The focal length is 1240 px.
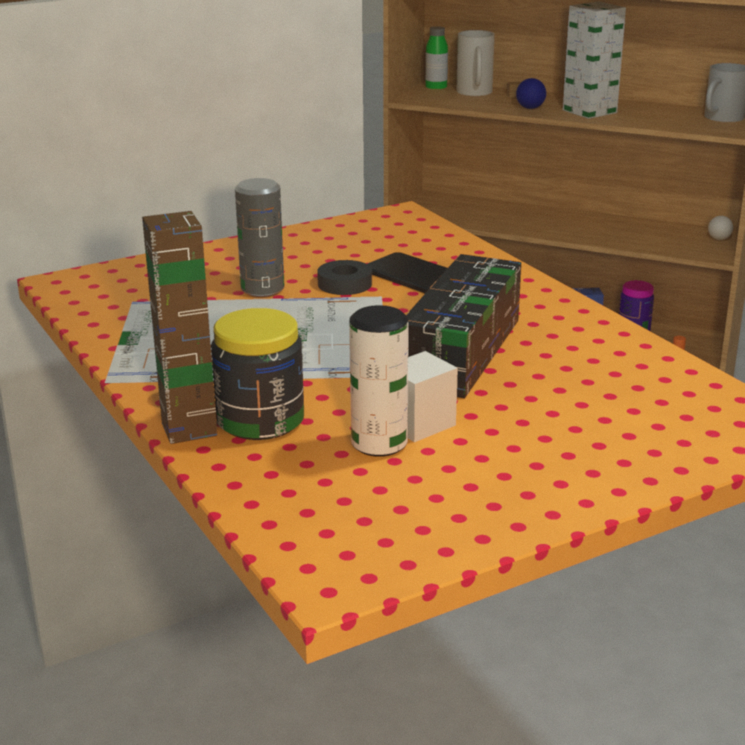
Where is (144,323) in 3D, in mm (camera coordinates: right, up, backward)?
(-261, 56, -1416)

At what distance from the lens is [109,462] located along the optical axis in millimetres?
1905

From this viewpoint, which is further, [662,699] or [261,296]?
[662,699]

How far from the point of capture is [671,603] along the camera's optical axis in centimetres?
213.5

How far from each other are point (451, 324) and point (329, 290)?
290 mm

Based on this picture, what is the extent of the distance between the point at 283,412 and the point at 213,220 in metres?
0.728

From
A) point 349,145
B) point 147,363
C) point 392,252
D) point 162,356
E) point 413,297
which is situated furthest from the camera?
point 349,145

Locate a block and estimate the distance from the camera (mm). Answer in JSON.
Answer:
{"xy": [430, 395], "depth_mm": 1163}

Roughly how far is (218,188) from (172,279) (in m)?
0.738

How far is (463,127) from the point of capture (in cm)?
253.9

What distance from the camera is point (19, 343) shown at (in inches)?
69.04

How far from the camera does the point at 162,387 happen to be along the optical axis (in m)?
1.158

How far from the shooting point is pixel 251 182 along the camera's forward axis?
1.447 metres

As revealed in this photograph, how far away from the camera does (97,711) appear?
1904mm

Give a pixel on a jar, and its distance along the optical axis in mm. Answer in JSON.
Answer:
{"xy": [258, 373], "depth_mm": 1139}

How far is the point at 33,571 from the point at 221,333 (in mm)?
925

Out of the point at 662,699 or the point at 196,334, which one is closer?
the point at 196,334

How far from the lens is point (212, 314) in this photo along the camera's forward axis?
4.715 feet

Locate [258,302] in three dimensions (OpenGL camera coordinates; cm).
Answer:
(-13.5, 8.3, -146.7)
